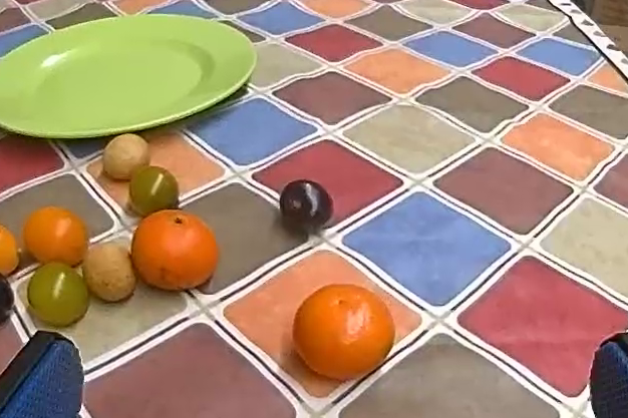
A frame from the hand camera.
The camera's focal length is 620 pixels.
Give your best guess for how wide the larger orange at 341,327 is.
3.9 cm

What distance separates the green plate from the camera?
46.0 cm

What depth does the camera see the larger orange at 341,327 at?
22.7 cm

